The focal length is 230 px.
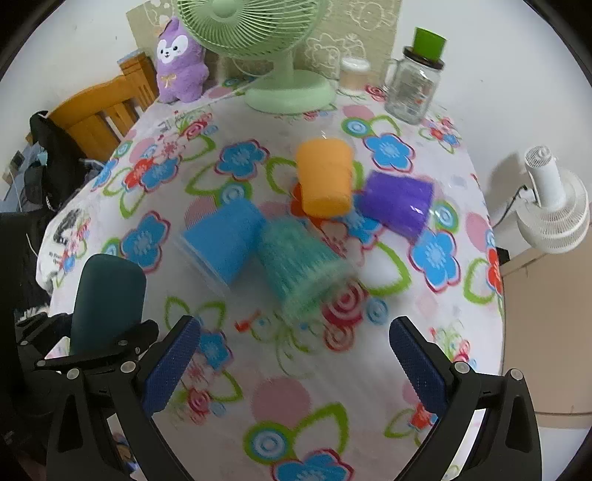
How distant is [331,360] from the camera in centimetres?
20.6

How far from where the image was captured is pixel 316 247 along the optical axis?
18.5cm

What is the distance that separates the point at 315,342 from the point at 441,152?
37.0 centimetres

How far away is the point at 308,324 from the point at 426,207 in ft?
0.544

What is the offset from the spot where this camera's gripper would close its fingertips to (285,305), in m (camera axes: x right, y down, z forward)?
(-0.008, 0.003, 0.045)

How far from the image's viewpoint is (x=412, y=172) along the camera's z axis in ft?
0.952

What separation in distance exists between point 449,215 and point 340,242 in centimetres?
17.1

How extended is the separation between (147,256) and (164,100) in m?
0.403

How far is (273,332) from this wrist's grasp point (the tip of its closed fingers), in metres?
0.101

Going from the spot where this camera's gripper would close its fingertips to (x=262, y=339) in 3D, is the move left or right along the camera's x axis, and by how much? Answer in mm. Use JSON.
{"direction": "left", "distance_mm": 33}

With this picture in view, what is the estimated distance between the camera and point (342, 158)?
8.79 inches

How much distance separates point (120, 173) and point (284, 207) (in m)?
0.328

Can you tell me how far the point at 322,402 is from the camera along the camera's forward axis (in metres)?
0.190

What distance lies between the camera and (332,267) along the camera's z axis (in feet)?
0.552

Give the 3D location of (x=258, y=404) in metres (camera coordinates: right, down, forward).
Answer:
(-0.035, 0.151, 0.191)

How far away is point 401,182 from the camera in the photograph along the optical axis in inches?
8.23

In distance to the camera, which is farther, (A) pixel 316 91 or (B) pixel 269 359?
(A) pixel 316 91

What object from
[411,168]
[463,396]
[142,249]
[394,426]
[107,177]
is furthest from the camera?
[107,177]

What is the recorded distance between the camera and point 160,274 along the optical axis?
24.3 cm

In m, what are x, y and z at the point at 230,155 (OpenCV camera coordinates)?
(-0.095, -0.145, 0.307)

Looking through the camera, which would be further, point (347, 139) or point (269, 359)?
point (347, 139)

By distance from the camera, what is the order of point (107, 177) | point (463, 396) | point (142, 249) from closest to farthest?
point (463, 396) → point (142, 249) → point (107, 177)

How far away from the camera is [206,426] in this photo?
17.9 cm

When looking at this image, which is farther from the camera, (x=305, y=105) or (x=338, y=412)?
(x=305, y=105)

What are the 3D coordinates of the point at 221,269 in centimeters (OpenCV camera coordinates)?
(-6.1, 1.4, 18.5)

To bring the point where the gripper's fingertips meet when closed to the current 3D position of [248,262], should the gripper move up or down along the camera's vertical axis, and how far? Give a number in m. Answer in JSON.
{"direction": "up", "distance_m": 0.026}

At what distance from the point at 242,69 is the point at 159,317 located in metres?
0.541
